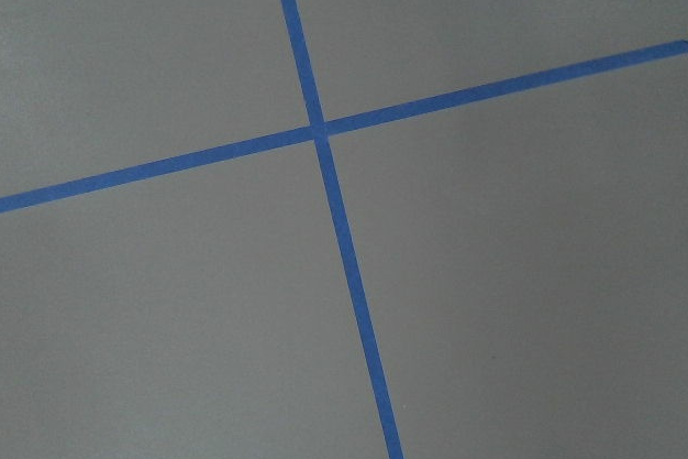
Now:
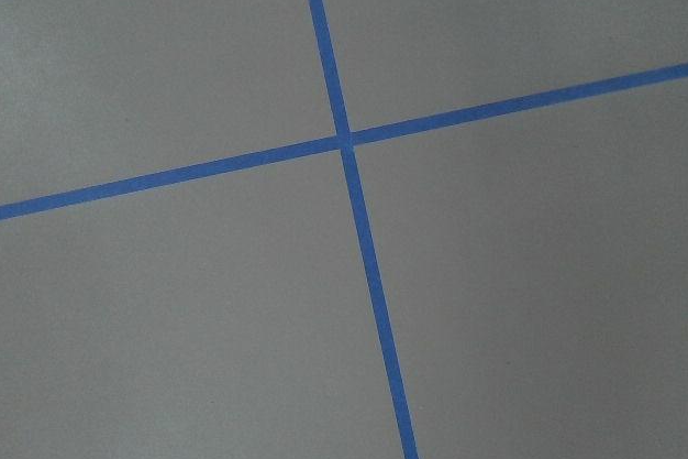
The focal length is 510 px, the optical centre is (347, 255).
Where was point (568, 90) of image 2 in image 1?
[551, 73]
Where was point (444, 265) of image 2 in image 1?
[426, 259]
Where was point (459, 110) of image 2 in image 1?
[438, 96]
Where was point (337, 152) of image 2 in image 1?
[312, 143]
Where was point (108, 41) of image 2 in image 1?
[65, 30]
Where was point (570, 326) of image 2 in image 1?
[557, 318]
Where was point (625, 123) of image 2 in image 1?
[611, 106]
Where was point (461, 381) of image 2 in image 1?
[445, 377]
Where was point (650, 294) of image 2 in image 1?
[638, 283]
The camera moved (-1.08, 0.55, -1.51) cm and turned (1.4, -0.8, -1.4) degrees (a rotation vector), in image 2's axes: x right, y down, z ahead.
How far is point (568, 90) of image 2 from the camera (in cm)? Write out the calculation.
Match in image 1: (551, 73)
Lens distortion: small
Corrected for the turn = (551, 73) rotated by (-1.4, 0.8, 1.4) degrees = (562, 91)
Disparity in x = 562 - 568 = -6 px, too small to triangulate
Estimated depth: about 37.0 cm
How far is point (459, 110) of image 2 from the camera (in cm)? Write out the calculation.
Match in image 1: (438, 96)
Lens distortion: small
Corrected for the turn = (438, 96) rotated by (-1.4, 0.8, 1.4) degrees = (448, 112)
Disparity in x = 448 - 459 = -11 px
Pixels from centre = 448 - 347 = 101 px
Depth = (focal length * move right - pixels from centre * move ahead) / disparity = (510 * (-1.08) - 101 * (-1.51)) / (-11) = (-550.8 - (-152.51)) / (-11) = -398.29 / (-11) = 36.2 cm
